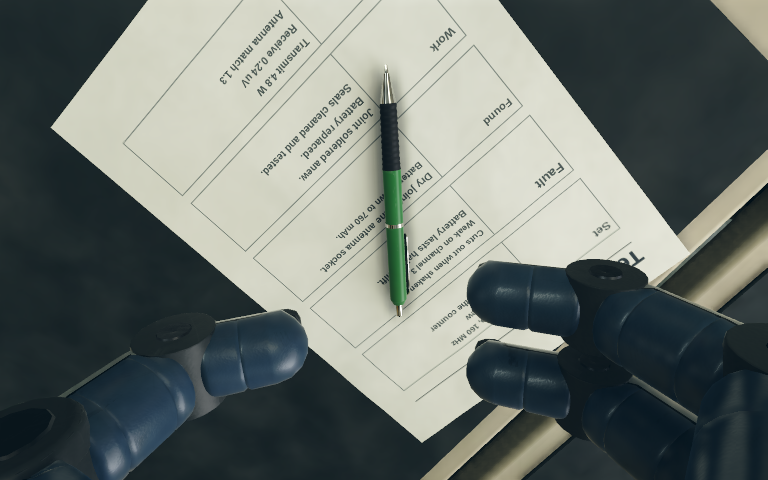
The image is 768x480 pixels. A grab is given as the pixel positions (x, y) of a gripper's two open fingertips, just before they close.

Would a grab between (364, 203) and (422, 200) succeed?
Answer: Yes

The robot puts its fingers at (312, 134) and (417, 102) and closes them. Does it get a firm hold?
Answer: No

